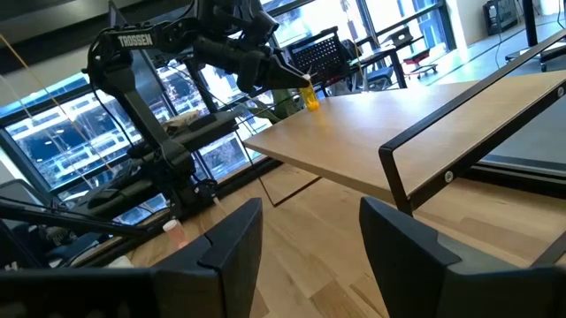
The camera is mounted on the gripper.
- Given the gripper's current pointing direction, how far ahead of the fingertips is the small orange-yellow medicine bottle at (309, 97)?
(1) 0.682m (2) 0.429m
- 2
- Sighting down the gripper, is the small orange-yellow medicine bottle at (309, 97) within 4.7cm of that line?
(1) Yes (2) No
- 1
